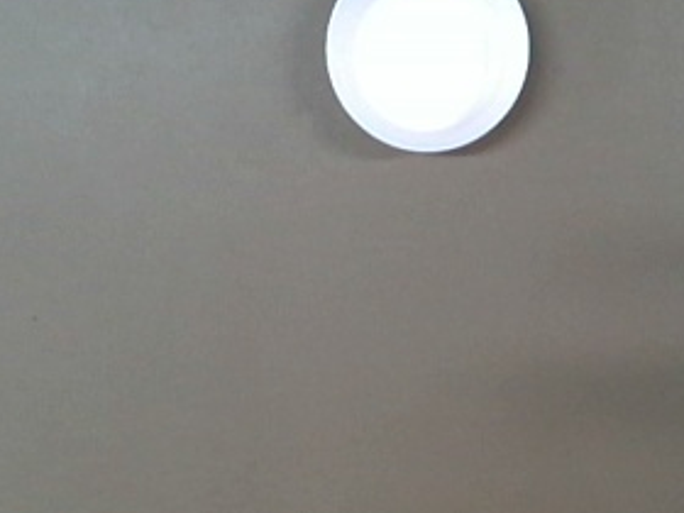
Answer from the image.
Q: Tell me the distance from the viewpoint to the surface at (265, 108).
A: around 61.8 centimetres
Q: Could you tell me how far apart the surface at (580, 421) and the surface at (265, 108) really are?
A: around 29.3 centimetres
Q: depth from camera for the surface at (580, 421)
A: around 62.5 centimetres
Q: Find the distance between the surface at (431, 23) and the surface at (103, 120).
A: around 21.9 centimetres
